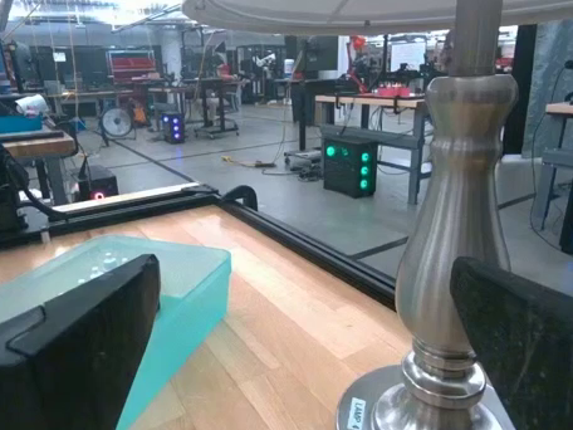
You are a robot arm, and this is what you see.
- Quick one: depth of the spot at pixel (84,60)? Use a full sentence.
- Seen from the camera, the spot at pixel (84,60) lies at a depth of 4.561m.
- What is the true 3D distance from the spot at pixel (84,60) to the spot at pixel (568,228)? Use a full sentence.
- Measured point to point, the spot at pixel (84,60) and the spot at pixel (568,228) are 4.946m apart.
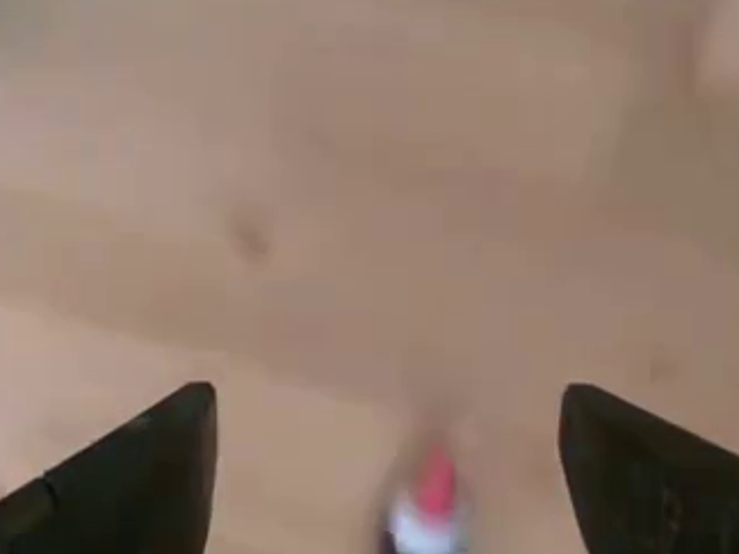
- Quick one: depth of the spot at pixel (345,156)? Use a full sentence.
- Seen from the camera, the spot at pixel (345,156) lies at a depth of 0.243m.
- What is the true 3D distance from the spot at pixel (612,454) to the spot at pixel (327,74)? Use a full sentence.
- Measured point to point, the spot at pixel (612,454) and the spot at pixel (327,74) are 0.174m apart.
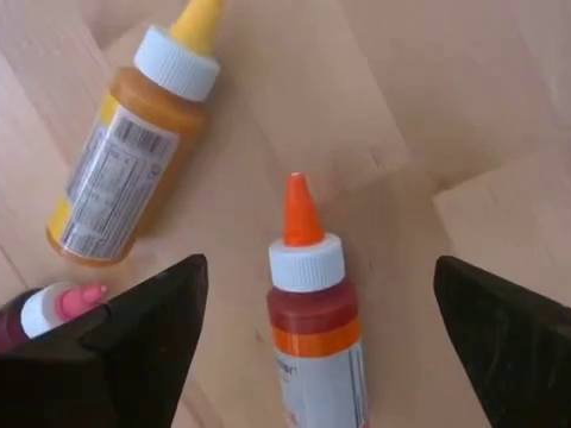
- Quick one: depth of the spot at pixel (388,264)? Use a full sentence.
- Seen from the camera, the spot at pixel (388,264) lies at a depth of 0.154m.
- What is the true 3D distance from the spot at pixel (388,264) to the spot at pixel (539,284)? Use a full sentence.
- Measured point to point, the spot at pixel (388,264) and the spot at pixel (539,284) are 0.056m apart.
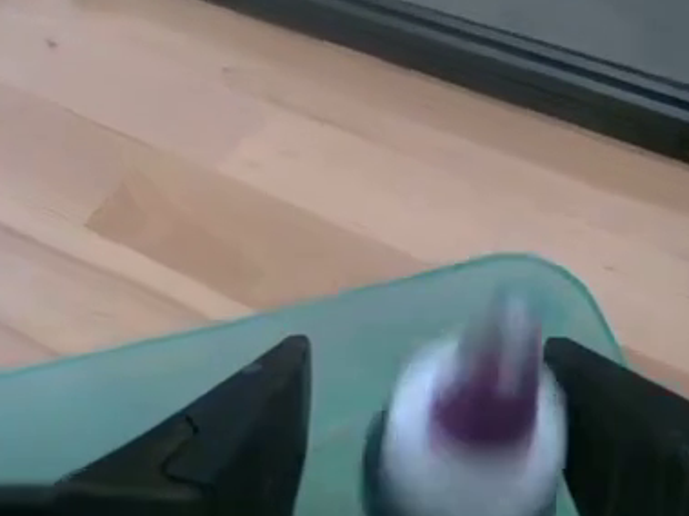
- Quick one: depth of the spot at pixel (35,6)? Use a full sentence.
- Seen from the camera, the spot at pixel (35,6) lies at a depth of 0.321m.
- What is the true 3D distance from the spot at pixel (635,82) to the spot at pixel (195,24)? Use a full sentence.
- Measured point to point, the spot at pixel (635,82) and the spot at pixel (195,24) are 0.215m apart.
